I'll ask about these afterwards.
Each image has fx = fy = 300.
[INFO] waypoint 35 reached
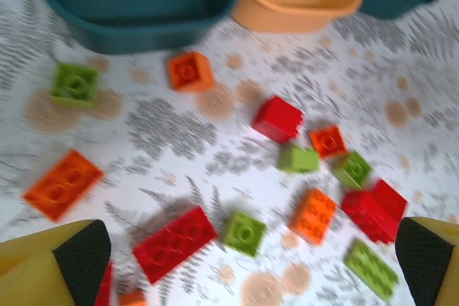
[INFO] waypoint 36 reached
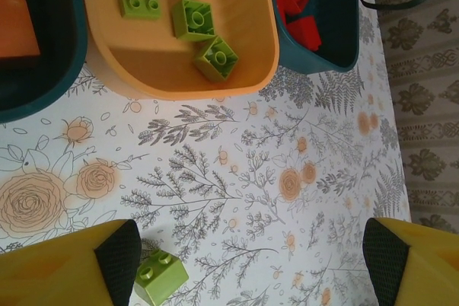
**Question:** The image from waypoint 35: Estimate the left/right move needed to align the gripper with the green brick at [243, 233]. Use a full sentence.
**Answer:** The TCP must translate sideways to align with the green brick at [243, 233], by 0.4 cm to the left.

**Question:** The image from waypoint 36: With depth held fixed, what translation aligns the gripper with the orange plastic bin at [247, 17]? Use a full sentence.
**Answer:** The end effector points straight at the orange plastic bin at [247, 17] after shifting 0.1 cm to the left and 3.9 cm up.

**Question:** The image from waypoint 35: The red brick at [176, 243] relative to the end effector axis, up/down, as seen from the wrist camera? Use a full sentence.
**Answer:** The up/down offset of the red brick at [176, 243] from the tool axis, in the gripper's own frame, is 12.3 cm down.

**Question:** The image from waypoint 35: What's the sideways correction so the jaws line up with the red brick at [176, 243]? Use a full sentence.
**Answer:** Relative to the jaws, the side-to-side position of the red brick at [176, 243] is 6.0 cm to the left.

